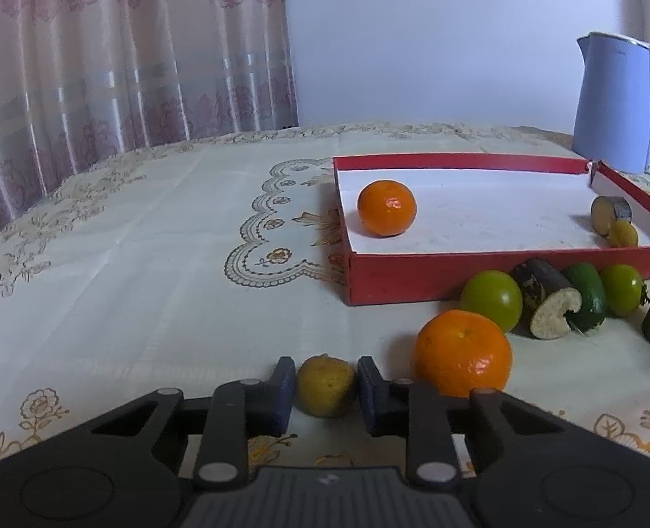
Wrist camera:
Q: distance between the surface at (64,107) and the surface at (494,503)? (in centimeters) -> I'd say 95.1 centimeters.
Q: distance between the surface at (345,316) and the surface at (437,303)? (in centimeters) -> I'd say 5.4 centimeters.
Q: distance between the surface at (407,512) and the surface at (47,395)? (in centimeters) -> I'd say 19.9 centimeters.
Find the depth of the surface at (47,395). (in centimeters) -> That's 15.4 centimeters.
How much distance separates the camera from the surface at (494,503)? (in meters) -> I'd estimate 0.047 meters.
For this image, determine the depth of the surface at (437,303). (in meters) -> Around 0.208 meters.
